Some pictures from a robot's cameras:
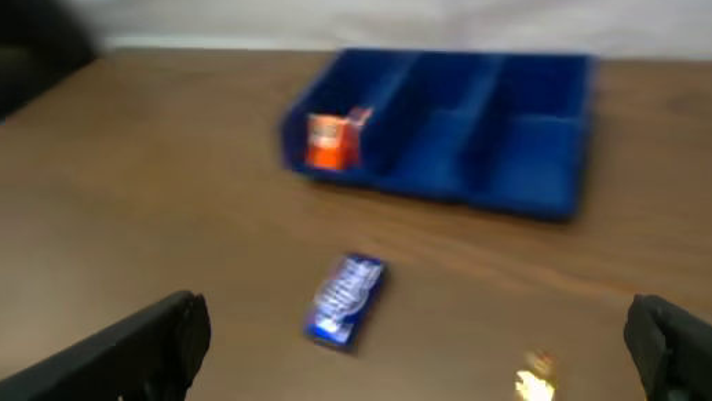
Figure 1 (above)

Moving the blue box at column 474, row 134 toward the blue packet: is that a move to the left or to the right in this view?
left
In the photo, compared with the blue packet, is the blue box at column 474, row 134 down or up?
up
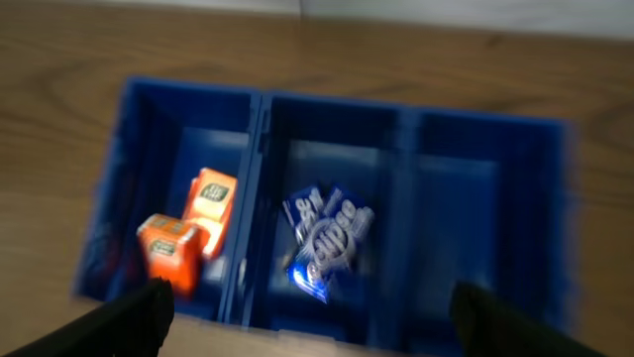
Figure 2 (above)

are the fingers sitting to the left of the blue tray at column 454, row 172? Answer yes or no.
yes
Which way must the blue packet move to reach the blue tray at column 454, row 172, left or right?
right
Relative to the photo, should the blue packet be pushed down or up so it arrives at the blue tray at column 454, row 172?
up
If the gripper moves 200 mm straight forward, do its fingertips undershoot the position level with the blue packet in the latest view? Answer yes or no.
no
